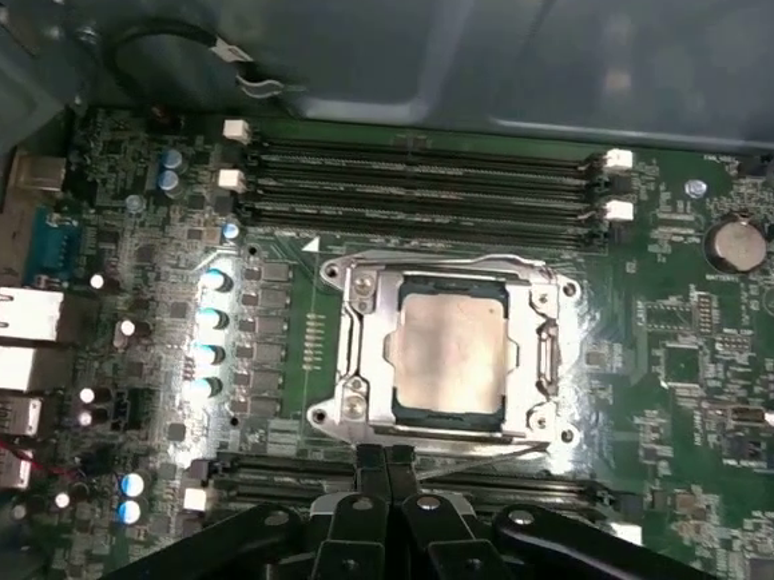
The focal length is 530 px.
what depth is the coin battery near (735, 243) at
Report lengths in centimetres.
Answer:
roughly 20.6cm
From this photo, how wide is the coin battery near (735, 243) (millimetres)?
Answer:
roughly 23mm
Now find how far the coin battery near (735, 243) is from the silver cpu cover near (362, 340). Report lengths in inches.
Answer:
roughly 6.0in
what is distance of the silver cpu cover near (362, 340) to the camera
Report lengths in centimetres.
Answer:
roughly 20.0cm
